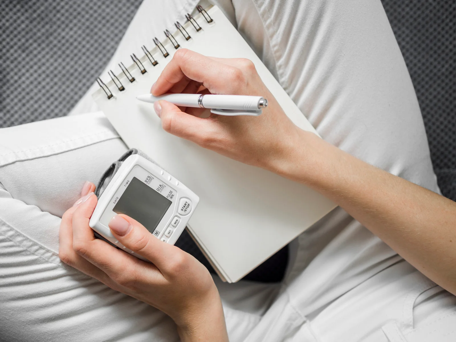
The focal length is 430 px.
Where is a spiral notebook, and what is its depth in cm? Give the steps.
Pixel: (218, 179)
Endpoints: (149, 42), (270, 254)
Size in pixels = √((270 − 149)² + (254 − 42)²) = 244 px
Physical size ≈ 24.9 cm
Depth = focal length × physical size / size in pixels = 430 × 24.9 / 244 = 43.9 cm
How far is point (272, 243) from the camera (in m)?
0.449
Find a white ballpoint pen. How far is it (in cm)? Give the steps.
Pixel: (214, 103)
Endpoints: (137, 97), (266, 106)
Size in pixels = √((266 − 137)² + (106 − 97)²) = 129 px
Physical size ≈ 10.9 cm
Depth = focal length × physical size / size in pixels = 430 × 10.9 / 129 = 36.3 cm
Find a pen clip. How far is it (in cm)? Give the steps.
Pixel: (236, 112)
Endpoints: (211, 111), (261, 113)
Size in pixels = √((261 − 211)² + (113 − 111)²) = 50 px
Physical size ≈ 4.2 cm
Depth = focal length × physical size / size in pixels = 430 × 4.2 / 50 = 36.1 cm
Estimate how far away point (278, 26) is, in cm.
43.9
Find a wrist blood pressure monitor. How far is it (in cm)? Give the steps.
Pixel: (142, 199)
Endpoints: (96, 190), (193, 209)
Size in pixels = √((193 − 96)² + (209 − 190)²) = 99 px
Physical size ≈ 9.3 cm
Depth = focal length × physical size / size in pixels = 430 × 9.3 / 99 = 40.4 cm
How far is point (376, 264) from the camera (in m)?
0.479
